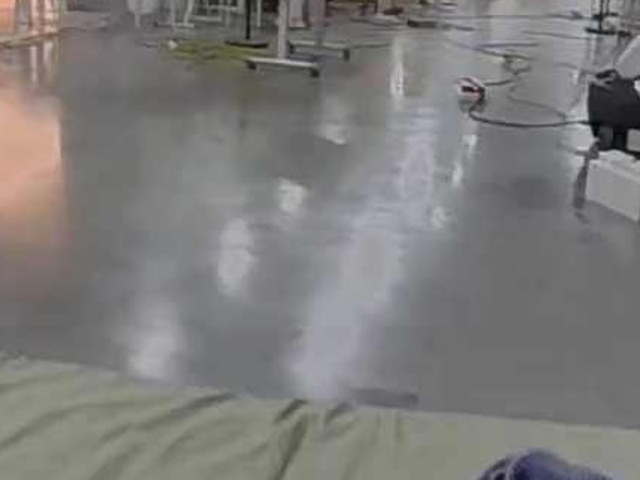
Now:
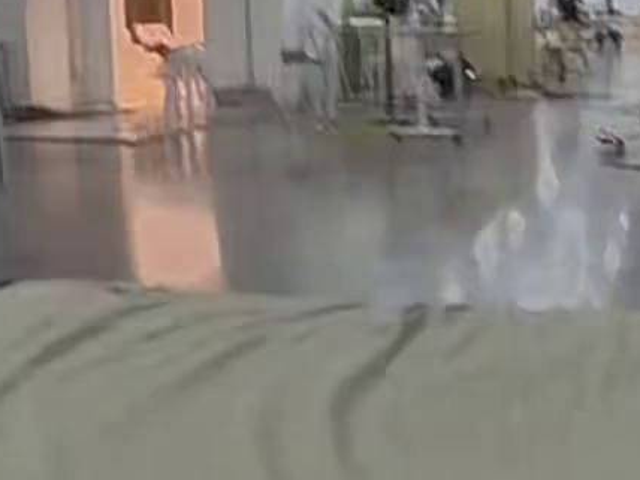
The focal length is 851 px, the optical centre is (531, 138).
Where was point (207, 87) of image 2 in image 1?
out of view
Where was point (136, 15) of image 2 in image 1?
out of view
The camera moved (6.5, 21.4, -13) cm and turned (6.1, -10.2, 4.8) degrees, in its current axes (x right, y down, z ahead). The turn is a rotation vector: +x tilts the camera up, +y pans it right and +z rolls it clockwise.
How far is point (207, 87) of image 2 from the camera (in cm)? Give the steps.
Same point in image 1: out of view, so can't triangulate
Depth by eye ≈ 695.1 cm
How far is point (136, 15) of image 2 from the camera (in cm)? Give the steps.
Same point in image 1: out of view, so can't triangulate
Depth by eye ≈ 744.9 cm
